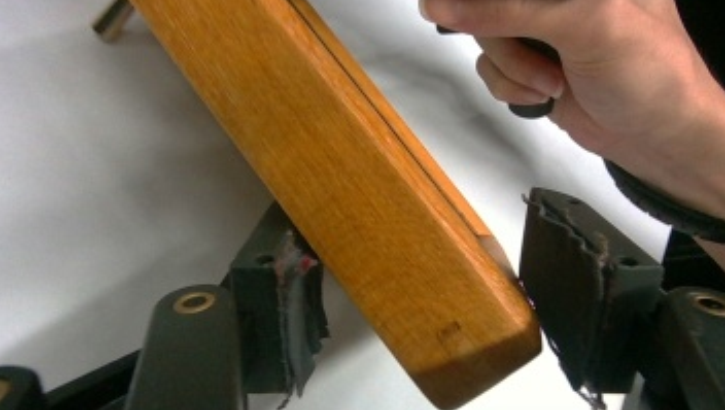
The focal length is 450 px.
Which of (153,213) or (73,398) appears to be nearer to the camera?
(73,398)

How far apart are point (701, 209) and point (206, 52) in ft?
0.761

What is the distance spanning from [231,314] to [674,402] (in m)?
0.068

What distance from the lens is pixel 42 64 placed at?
0.473 feet

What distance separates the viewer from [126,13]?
16.0 cm

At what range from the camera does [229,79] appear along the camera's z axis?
8.7 centimetres

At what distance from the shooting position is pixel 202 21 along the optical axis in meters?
0.087

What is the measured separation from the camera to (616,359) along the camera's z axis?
0.074 metres

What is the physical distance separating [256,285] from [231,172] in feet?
0.303

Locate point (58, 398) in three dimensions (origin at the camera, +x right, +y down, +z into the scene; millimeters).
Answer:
(-43, 27, 64)

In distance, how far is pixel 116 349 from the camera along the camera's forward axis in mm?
115

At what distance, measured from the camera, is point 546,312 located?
0.089 meters

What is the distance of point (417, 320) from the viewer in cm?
8.1

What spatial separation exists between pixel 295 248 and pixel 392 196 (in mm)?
20

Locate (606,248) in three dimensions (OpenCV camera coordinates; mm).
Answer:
(42, 7, 74)

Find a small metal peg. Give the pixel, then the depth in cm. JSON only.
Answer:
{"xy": [110, 19], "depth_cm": 15.8}

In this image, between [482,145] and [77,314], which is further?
[482,145]
